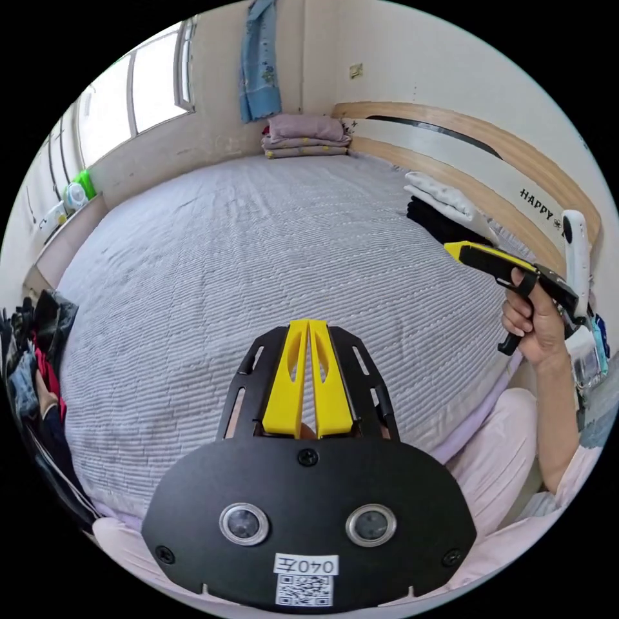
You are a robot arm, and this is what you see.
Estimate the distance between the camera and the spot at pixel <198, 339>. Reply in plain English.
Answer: 25.1 centimeters or so.
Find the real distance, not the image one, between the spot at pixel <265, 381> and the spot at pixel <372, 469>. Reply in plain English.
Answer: Approximately 5.6 centimeters.
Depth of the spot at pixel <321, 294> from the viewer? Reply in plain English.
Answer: Roughly 30.6 centimeters from the viewpoint.
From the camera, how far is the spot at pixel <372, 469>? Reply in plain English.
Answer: 4.1 centimeters from the camera.
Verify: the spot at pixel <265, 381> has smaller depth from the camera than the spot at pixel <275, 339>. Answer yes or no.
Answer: yes
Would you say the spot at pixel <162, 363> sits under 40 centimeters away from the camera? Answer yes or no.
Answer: yes
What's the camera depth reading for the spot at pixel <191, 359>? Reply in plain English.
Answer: I'd estimate 23.0 centimeters.
